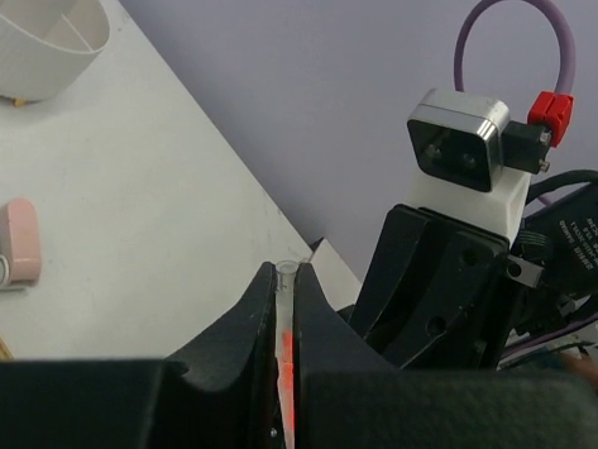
Q: depth of the surface at (221, 66)
Give it in centimetres.
A: Around 76.0cm
Q: Distance from the surface at (228, 378) to the surface at (221, 66)? Give it in centimetres.
A: Around 74.9cm
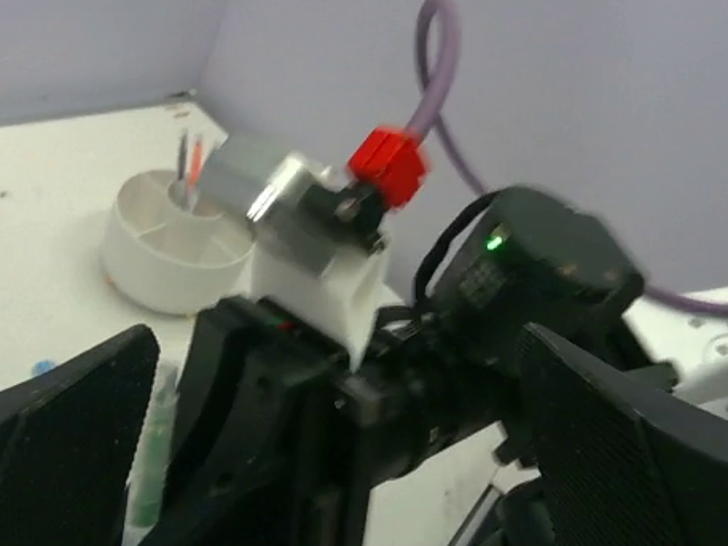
Q: depth of the surface at (669, 543)
Give it in centimetres.
A: Around 7.8cm
Q: Distance from the surface at (601, 282) to the surface at (669, 543)? Give it in centimetres.
A: Around 14.6cm
